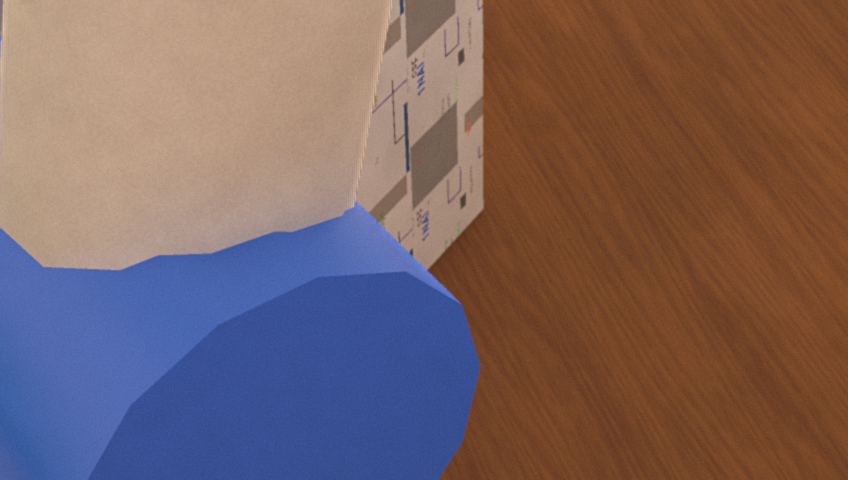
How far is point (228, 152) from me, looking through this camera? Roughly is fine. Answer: 37 cm.
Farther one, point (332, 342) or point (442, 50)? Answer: Point (442, 50).
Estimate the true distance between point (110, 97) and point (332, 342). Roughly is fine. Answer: 7 cm.
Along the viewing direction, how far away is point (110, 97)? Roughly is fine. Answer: 37 cm.
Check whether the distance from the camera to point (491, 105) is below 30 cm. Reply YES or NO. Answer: NO.
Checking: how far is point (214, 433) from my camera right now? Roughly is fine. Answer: 39 cm.
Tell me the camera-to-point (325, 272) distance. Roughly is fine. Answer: 38 cm.
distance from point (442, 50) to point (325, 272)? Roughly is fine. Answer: 28 cm.
